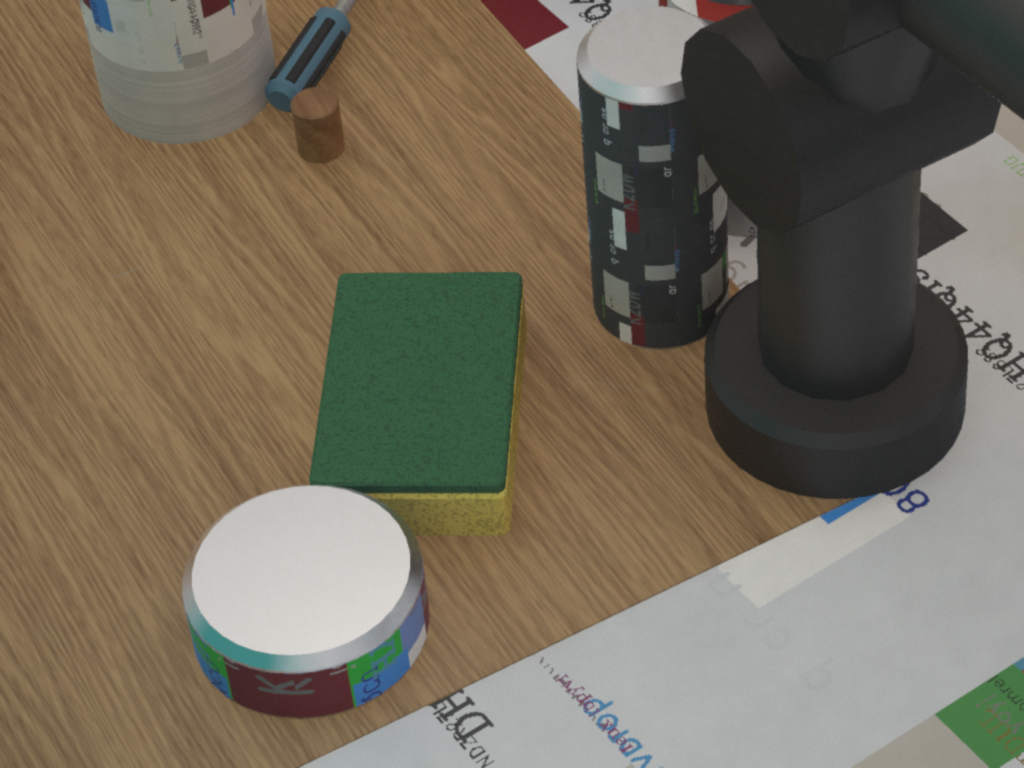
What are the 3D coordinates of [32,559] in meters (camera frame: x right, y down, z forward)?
(-0.177, 0.065, 1.099)

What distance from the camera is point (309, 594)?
3.389 ft

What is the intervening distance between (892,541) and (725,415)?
76 mm

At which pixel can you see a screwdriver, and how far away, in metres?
(310, 54), 1.261 metres

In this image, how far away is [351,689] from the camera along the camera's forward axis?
40.49 inches

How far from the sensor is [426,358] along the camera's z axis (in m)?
1.11

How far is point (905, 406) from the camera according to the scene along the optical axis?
107.4cm

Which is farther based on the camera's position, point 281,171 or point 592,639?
point 281,171

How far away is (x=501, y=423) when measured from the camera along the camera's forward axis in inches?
42.86

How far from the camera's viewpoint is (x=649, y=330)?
3.734ft

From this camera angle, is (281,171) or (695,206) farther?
(281,171)

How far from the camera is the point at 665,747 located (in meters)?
1.02

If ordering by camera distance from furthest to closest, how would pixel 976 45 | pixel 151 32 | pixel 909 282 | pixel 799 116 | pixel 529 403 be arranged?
pixel 151 32 → pixel 529 403 → pixel 909 282 → pixel 799 116 → pixel 976 45

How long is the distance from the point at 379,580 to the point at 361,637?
2.5cm

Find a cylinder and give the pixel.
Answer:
[318,125]

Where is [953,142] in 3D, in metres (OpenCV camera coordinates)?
(0.148, -0.081, 1.000)

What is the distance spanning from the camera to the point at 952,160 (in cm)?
121.5

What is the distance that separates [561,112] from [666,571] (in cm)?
25.5

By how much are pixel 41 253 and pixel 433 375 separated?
0.656ft
